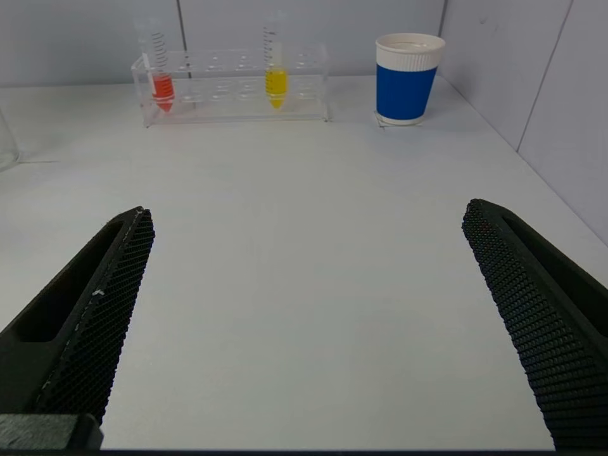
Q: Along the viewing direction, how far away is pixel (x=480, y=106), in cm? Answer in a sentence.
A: The distance from the camera to pixel (x=480, y=106) is 54.4 centimeters.
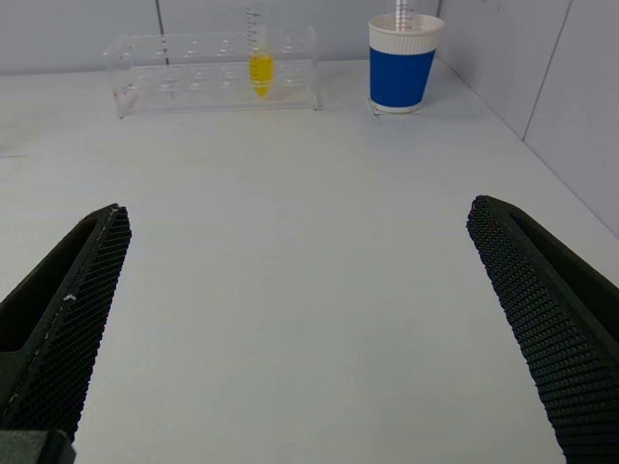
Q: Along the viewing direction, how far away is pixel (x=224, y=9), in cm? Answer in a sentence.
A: The distance from the camera to pixel (x=224, y=9) is 62.5 centimeters.
